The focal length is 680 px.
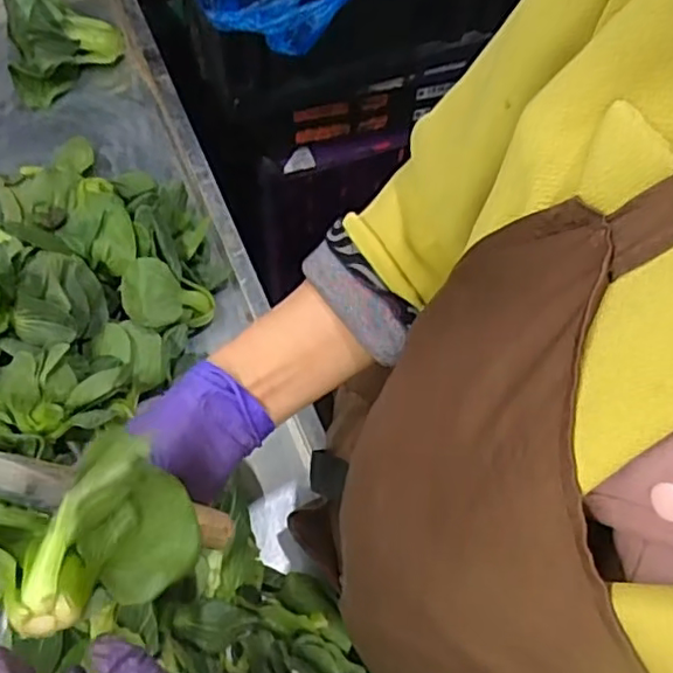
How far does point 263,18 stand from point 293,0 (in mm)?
34

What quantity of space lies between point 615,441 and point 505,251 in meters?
0.091

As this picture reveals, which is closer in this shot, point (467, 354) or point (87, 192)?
point (467, 354)

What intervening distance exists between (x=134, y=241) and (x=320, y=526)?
302 millimetres

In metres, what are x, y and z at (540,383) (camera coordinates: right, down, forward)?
(0.066, 0.016, 0.221)

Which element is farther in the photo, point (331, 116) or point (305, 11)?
point (331, 116)

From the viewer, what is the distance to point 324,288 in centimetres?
41.4

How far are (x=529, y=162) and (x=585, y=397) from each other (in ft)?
0.287

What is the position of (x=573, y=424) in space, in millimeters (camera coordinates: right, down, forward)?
(70, 27, 200)

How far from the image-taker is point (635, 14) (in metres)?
0.211

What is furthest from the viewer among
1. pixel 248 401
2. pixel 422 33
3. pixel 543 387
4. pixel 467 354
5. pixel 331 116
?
pixel 331 116

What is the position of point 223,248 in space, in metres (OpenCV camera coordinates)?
(-0.113, -0.084, 0.686)

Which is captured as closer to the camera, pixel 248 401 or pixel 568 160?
pixel 568 160

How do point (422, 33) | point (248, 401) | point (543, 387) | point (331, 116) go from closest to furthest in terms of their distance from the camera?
1. point (543, 387)
2. point (248, 401)
3. point (422, 33)
4. point (331, 116)

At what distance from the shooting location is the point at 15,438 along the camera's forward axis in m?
0.534

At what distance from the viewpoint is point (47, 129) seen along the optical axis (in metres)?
0.735

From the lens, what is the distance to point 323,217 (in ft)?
4.853

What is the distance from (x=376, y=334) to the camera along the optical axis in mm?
408

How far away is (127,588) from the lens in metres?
0.337

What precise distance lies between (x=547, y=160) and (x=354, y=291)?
0.184 m

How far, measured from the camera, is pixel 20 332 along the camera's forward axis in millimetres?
564

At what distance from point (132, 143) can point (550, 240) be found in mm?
607

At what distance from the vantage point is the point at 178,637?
1.656 ft
